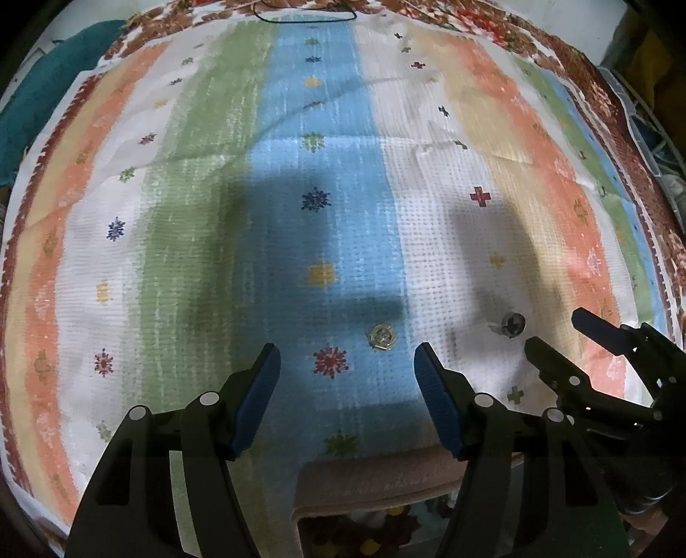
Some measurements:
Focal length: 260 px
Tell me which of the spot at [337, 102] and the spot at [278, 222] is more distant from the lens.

the spot at [337, 102]

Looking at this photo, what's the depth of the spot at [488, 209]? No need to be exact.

roughly 20 cm

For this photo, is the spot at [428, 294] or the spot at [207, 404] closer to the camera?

the spot at [207, 404]

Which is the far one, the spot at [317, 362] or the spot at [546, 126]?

the spot at [546, 126]

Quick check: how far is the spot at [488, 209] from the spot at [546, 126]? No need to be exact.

roughly 29 cm

